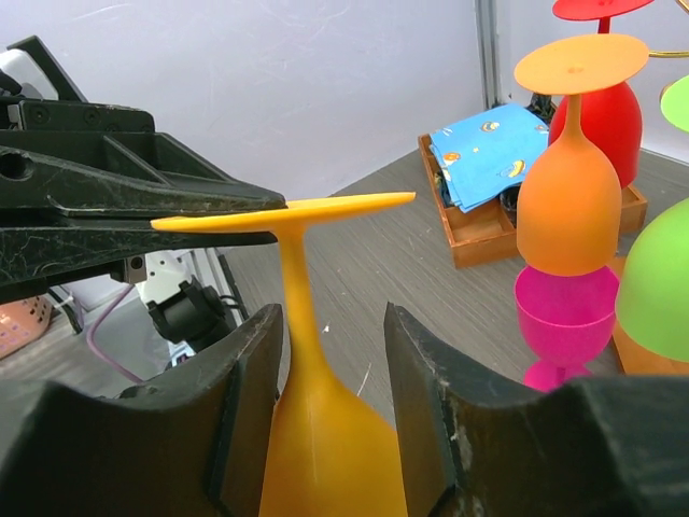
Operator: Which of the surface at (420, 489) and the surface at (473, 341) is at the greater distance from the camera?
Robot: The surface at (473, 341).
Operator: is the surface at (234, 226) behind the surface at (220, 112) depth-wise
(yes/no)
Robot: No.
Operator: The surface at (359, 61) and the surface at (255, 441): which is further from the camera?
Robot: The surface at (359, 61).
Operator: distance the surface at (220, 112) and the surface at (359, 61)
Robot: 286 millimetres.
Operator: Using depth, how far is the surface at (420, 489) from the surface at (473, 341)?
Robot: 479 millimetres.
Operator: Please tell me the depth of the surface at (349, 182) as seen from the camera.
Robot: 942 millimetres.
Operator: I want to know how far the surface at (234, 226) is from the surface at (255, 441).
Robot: 63 millimetres.
